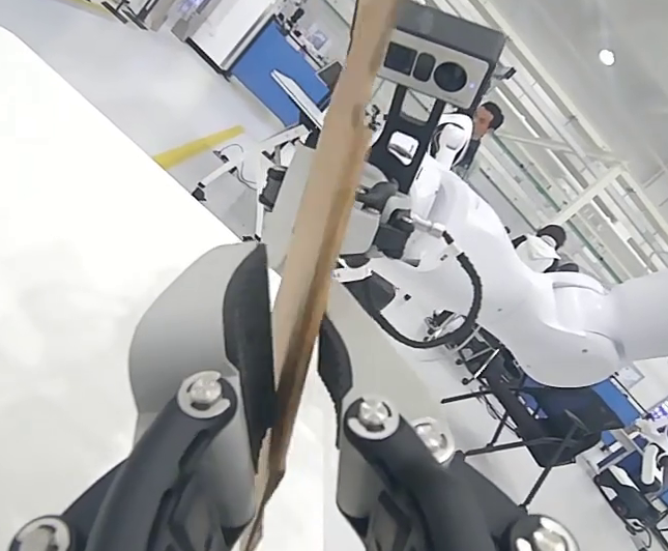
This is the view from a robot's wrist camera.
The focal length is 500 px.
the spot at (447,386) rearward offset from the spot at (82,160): 3158mm
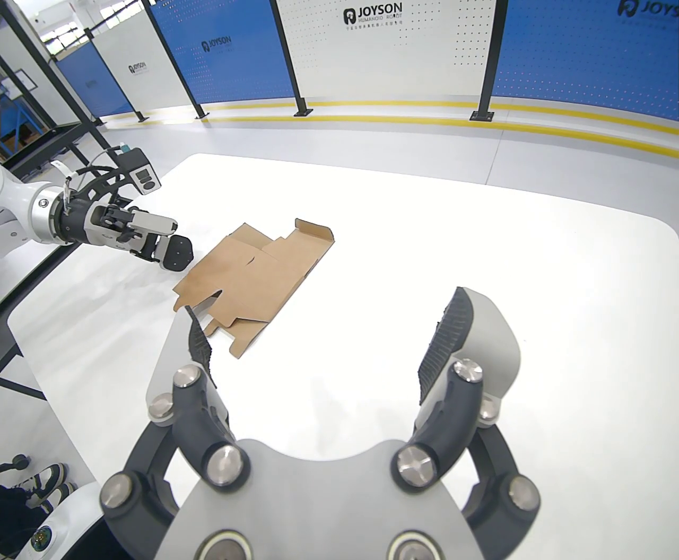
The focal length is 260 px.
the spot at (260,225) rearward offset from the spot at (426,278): 144mm
